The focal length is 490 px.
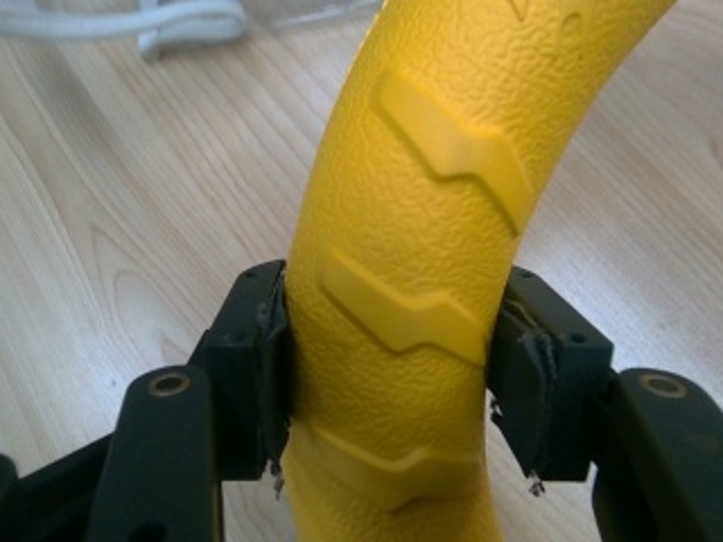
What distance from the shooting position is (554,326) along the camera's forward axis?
75 millimetres

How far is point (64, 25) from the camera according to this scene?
0.273 m

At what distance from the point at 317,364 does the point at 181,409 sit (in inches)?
0.90

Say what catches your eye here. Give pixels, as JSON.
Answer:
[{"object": "yellow ring", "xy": [430, 226]}]

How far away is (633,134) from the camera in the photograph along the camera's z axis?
0.203 meters

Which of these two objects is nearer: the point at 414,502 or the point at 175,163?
the point at 414,502

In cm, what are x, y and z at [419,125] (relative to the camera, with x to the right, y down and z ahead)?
(0.8, -2.0, 6.7)

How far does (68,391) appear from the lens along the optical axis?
22.5 cm

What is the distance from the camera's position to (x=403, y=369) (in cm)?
7.5

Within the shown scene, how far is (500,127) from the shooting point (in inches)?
2.64

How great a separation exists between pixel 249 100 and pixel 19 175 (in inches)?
5.29

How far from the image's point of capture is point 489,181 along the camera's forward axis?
0.226 feet

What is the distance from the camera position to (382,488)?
79 millimetres

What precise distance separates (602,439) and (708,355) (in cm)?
14.4

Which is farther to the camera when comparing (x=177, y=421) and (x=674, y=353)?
(x=674, y=353)

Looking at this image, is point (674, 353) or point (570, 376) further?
point (674, 353)

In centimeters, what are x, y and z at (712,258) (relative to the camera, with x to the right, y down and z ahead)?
(13.2, -0.5, 18.9)

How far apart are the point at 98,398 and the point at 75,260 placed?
70 millimetres
